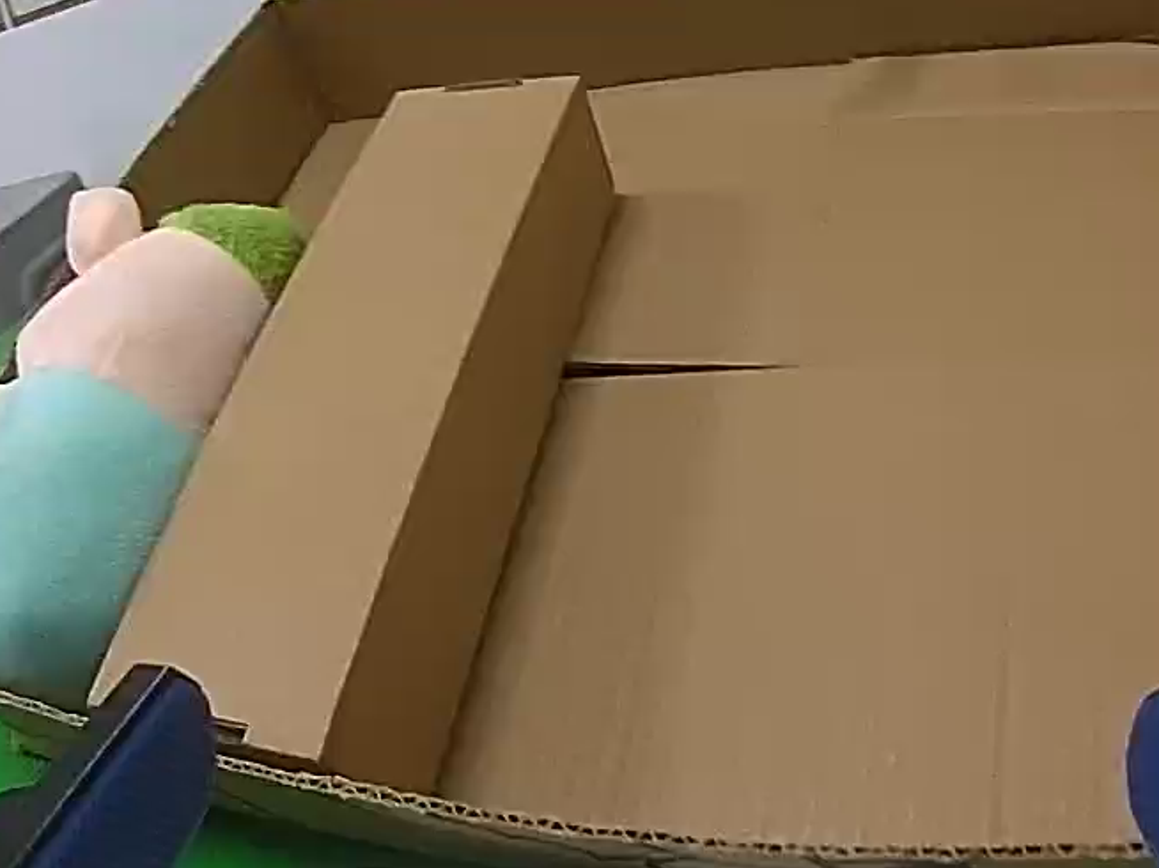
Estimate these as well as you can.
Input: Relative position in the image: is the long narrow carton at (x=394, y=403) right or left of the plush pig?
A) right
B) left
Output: A)
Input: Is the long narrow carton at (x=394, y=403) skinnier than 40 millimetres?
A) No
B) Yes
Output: A)
